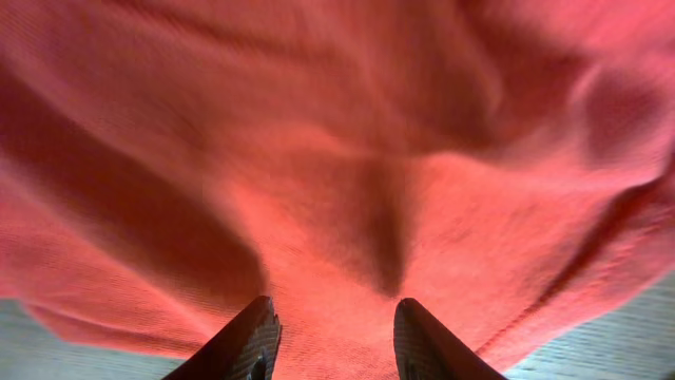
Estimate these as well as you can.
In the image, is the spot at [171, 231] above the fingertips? Yes.
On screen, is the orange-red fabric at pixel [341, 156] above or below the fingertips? The orange-red fabric at pixel [341, 156] appears above the fingertips in the image.
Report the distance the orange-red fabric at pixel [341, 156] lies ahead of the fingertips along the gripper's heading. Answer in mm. That'd be 5mm.
